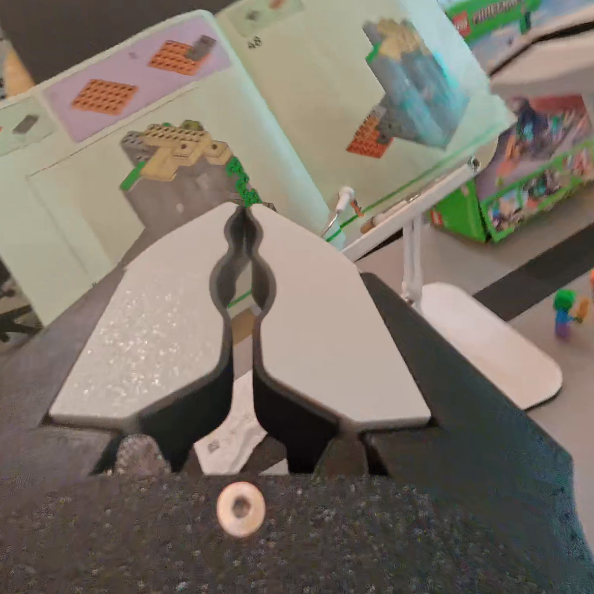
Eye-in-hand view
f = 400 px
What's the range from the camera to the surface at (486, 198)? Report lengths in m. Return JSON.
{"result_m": 0.475}
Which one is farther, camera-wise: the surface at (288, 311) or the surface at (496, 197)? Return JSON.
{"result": "surface at (496, 197)"}
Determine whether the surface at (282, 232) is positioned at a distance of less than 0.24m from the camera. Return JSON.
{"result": true}
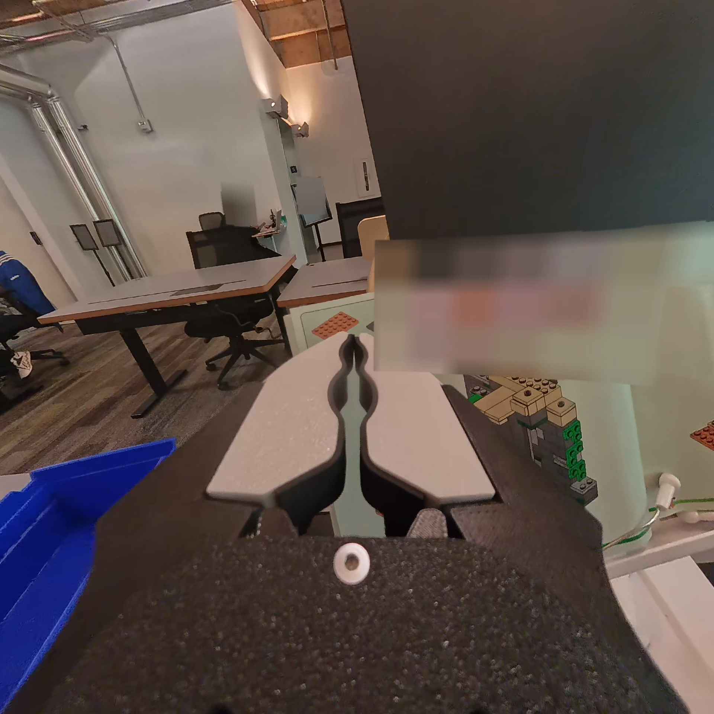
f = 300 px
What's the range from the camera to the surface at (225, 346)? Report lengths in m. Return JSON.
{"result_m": 2.783}
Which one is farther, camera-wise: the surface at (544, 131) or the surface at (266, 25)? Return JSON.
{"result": "surface at (266, 25)"}
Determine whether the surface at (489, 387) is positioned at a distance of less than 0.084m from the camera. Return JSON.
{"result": false}
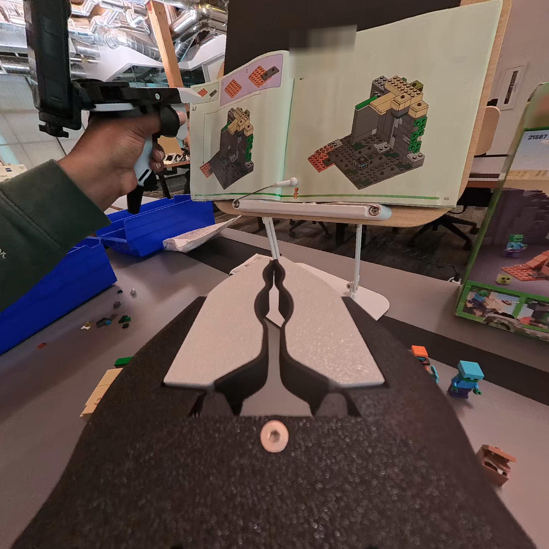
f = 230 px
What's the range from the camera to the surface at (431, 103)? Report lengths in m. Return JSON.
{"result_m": 0.219}
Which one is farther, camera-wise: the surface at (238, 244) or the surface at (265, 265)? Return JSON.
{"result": "surface at (238, 244)"}
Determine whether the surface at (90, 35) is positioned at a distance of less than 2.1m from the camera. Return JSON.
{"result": false}
